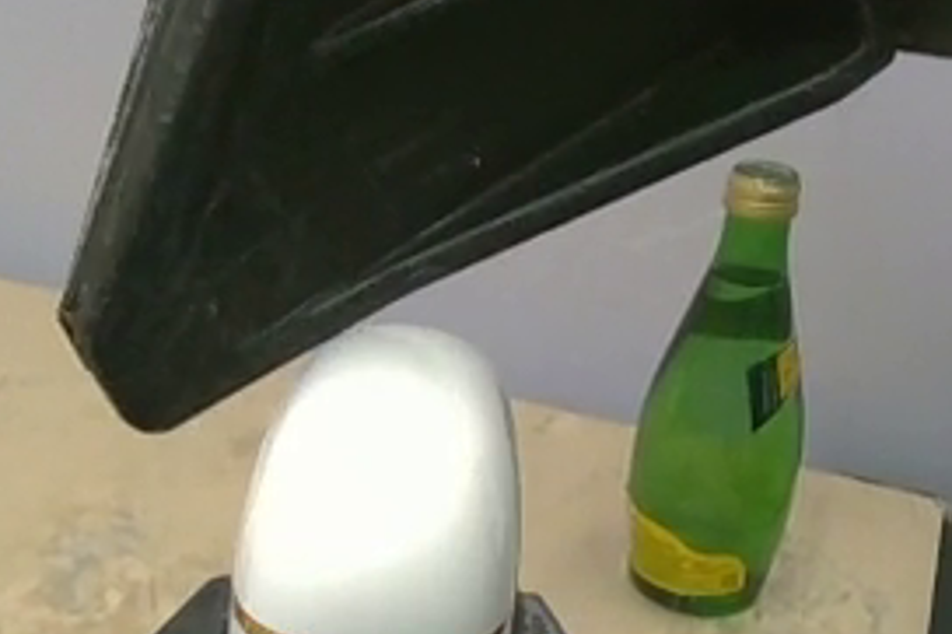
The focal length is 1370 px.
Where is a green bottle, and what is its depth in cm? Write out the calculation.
Position in the image: (726, 415)
Endpoints: (691, 610), (765, 161)
Span in pixels = √((765 − 691)² + (610 − 161)²) = 455 px
True span ≈ 18.6 cm
Depth = focal length × true span ÷ span in pixels = 1370 × 18.6 ÷ 455 = 56.0 cm
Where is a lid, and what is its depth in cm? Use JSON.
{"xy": [764, 187], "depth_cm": 50.8}
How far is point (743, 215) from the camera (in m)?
0.514
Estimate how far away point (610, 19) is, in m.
0.129
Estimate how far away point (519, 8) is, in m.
0.125
